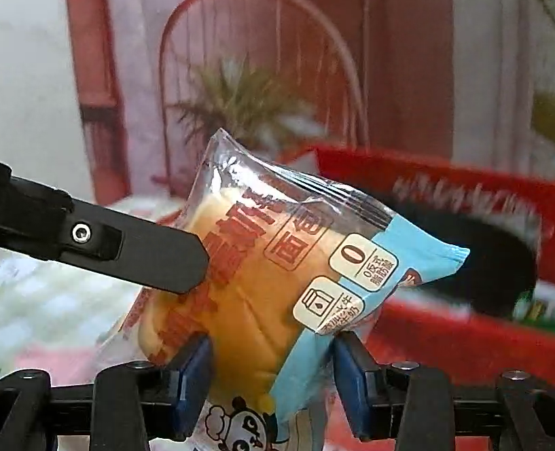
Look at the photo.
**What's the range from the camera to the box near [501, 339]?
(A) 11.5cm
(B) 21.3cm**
B

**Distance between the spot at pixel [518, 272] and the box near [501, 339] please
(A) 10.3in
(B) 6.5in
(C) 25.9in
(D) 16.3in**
B

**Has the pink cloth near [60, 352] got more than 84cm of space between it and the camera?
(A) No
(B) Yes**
A

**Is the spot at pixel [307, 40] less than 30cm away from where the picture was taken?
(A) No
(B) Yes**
A

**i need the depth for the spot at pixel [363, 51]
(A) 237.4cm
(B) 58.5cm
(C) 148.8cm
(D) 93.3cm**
B

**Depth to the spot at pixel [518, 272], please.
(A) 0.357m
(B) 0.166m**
A

